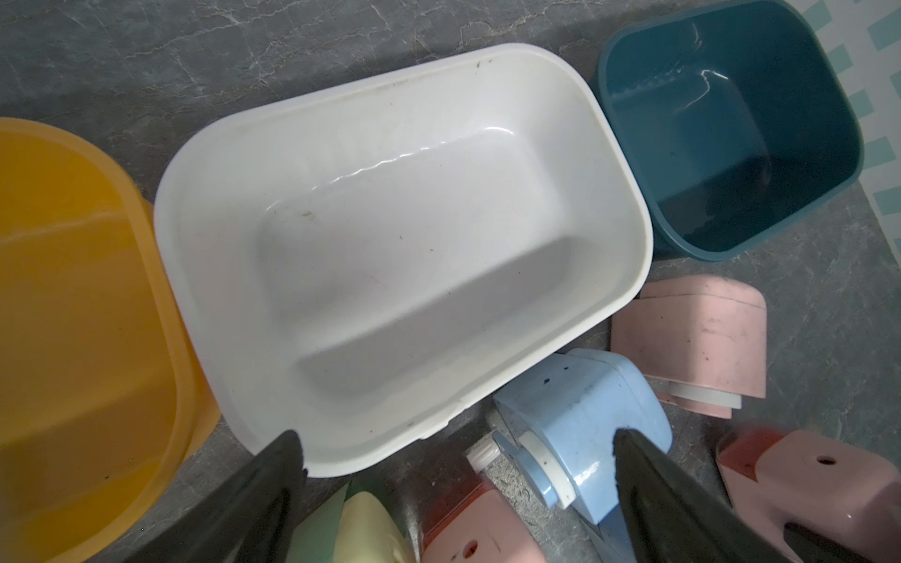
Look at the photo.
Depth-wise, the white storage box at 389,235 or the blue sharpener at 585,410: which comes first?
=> blue sharpener
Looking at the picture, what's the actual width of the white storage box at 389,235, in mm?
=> 164
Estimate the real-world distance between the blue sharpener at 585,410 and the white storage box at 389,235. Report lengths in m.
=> 0.154
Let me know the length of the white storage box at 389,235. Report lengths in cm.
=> 24.4
